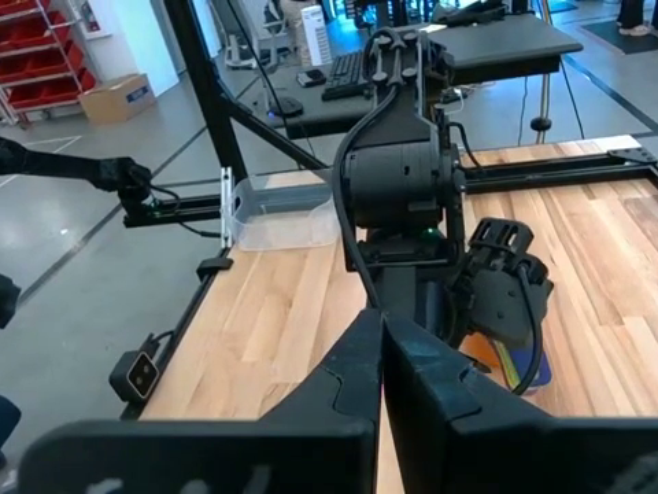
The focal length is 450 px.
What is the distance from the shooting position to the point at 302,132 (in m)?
1.164

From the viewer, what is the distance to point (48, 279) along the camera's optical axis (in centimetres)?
258.2

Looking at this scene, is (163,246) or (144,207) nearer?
(144,207)

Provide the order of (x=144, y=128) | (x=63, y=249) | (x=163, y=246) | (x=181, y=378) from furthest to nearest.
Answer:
(x=144, y=128) > (x=63, y=249) > (x=163, y=246) > (x=181, y=378)

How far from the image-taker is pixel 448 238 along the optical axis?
0.302m

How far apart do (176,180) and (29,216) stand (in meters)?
1.137

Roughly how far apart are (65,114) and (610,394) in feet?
21.789

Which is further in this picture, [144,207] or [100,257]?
[100,257]

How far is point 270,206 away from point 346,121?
38.6 centimetres

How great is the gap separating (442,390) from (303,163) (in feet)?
2.582

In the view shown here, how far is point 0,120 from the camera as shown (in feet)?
18.386

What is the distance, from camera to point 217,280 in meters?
0.730

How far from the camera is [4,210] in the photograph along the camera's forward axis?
359.3 cm

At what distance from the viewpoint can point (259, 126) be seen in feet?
2.613

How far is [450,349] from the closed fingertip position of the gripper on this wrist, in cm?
2.9

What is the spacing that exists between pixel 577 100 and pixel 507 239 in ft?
12.650

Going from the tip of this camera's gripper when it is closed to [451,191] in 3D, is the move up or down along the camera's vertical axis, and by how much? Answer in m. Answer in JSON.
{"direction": "up", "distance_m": 0.056}

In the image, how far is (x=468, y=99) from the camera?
3.683 m

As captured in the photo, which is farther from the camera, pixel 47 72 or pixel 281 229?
pixel 47 72

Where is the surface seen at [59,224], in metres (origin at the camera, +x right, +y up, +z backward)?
(-1.906, 0.160, -3.187)

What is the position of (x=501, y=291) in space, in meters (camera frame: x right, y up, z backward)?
(0.140, -0.036, -0.357)

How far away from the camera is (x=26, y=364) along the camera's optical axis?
199.7 centimetres

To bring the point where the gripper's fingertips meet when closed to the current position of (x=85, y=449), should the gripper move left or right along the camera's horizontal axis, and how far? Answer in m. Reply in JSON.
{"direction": "left", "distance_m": 0.033}

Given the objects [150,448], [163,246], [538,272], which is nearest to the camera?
[150,448]

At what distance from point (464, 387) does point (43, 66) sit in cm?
655.4

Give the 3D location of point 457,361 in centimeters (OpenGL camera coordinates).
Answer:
(2.2, -2.0, -7.5)

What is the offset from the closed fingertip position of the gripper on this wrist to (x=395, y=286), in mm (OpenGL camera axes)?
(31, -7, -190)
